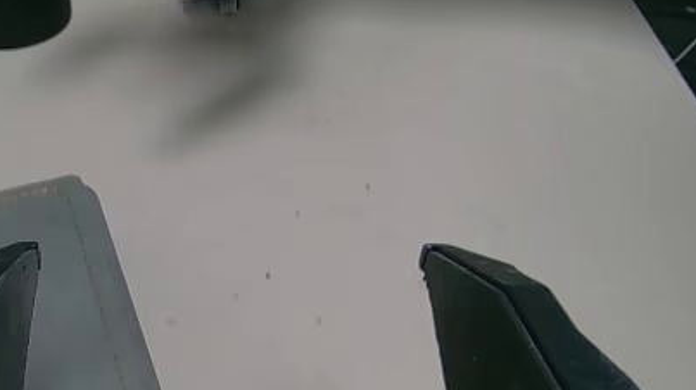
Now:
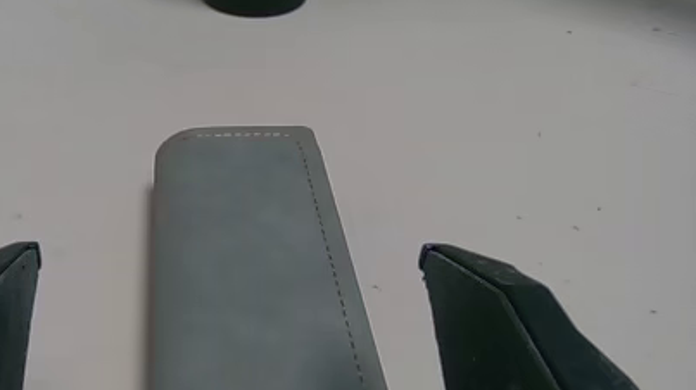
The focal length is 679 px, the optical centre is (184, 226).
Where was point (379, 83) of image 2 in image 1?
[150, 98]
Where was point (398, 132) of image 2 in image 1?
[173, 148]
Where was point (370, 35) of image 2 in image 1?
[137, 46]
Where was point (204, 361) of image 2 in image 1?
out of view
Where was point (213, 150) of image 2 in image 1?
out of view
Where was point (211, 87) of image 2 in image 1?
out of view
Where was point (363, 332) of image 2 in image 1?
out of view
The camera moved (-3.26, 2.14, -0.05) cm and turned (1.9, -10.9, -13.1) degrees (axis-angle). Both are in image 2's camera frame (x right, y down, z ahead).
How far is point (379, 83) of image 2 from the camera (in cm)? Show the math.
In image 1: (150, 98)
Lens distortion: small
Without the rotation = (150, 98) rotated by (-1.9, 10.9, 13.1) degrees = (306, 130)
Shift in x = 306 - 379 = -73 px
Pixels from centre = 306 - 184 = 122 px
Depth = (focal length · move right - pixels from centre · move ahead) / shift = (679 · (-3.26) - 122 · (-0.05)) / (-73) = (-2213.54 - (-6.1)) / (-73) = -2207.44 / (-73) = 30.2 cm
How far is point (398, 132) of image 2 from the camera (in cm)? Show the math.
In image 1: (173, 148)
Lens distortion: small
Without the rotation = (173, 148) rotated by (-1.9, 10.9, 13.1) degrees = (318, 184)
Shift in x = 318 - 398 = -80 px
Pixels from centre = 318 - 184 = 134 px
Depth = (focal length · move right - pixels from centre · move ahead) / shift = (679 · (-3.26) - 134 · (-0.05)) / (-80) = (-2213.54 - (-6.7)) / (-80) = -2206.84 / (-80) = 27.6 cm
